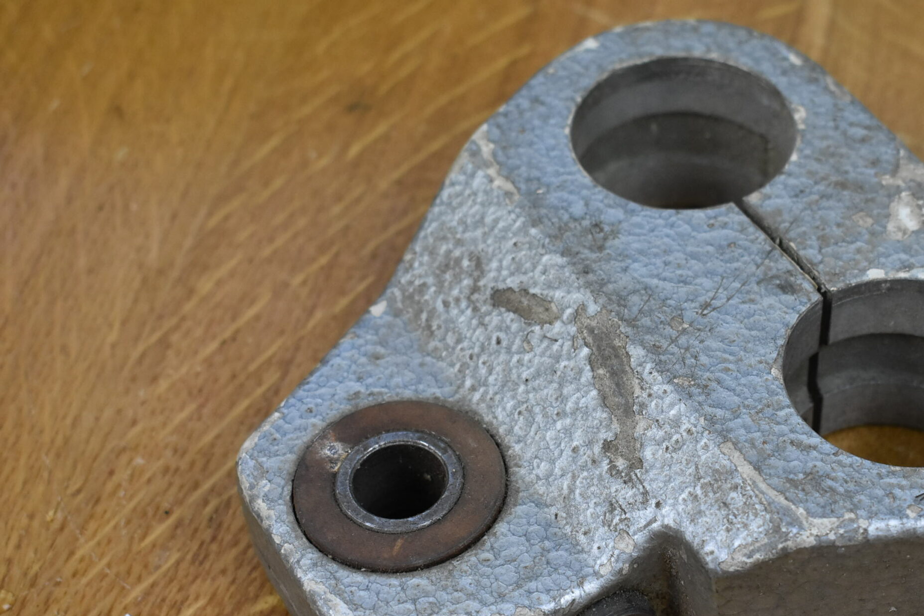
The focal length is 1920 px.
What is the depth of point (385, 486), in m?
0.252
